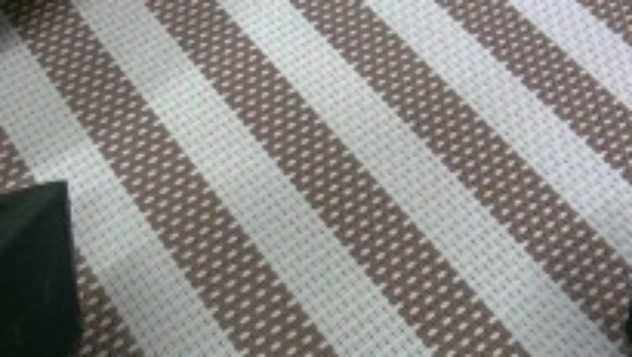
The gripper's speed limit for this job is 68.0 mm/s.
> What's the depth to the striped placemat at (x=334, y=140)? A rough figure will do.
Maybe 11 cm.
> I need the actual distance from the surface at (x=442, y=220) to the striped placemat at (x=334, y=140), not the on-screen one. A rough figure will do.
Somewhere around 2 cm.
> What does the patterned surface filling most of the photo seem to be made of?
It seems to be made of a woven material.
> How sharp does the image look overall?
The image looks slightly soft and low in resolution.
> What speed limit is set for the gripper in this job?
The gripper's speed limit is 68.0 mm/s.
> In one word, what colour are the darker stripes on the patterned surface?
Brown
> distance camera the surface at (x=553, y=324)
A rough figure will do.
Around 10 cm.
